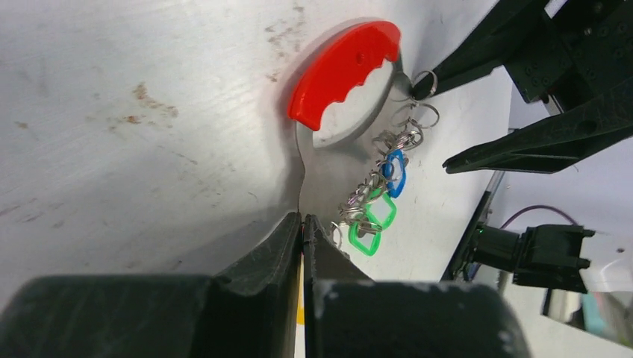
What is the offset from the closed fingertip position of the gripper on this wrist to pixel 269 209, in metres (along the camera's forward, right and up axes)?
(0.003, -0.016, 0.004)

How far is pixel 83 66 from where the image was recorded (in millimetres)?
86

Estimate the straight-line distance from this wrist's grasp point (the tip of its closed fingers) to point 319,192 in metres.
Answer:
0.029

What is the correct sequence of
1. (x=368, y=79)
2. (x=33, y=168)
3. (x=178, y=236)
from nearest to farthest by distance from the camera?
(x=33, y=168)
(x=178, y=236)
(x=368, y=79)

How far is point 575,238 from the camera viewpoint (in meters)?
0.419

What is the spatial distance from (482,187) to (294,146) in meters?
0.467

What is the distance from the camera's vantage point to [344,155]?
0.617 ft

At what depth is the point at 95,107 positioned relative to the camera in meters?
0.090

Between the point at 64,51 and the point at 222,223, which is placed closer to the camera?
the point at 64,51

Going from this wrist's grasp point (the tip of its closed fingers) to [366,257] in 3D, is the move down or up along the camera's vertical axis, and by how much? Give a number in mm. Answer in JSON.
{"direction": "down", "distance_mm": 39}

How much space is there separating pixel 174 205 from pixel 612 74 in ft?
0.767

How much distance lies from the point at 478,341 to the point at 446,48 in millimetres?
310

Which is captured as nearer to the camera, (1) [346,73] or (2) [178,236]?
(2) [178,236]

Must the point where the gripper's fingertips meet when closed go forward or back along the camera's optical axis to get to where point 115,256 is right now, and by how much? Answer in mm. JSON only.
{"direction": "back", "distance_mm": 48}

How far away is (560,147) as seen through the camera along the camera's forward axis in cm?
20.4

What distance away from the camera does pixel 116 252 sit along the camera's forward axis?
0.102 m

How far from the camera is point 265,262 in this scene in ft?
0.288

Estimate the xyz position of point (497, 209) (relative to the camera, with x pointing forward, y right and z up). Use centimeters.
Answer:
(67.3, 38.3, -5.6)

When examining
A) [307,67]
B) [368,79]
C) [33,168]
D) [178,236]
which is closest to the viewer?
[33,168]

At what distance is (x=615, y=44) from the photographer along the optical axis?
17.1 cm

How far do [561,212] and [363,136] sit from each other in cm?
72.1

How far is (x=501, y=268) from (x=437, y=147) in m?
0.279

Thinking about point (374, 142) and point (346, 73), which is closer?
point (346, 73)

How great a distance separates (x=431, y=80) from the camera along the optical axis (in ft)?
0.762

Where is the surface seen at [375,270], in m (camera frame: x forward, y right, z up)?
(0.261, 0.049, -0.070)

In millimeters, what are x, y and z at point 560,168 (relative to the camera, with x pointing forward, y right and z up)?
(220, 169, 10)

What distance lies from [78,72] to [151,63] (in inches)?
0.79
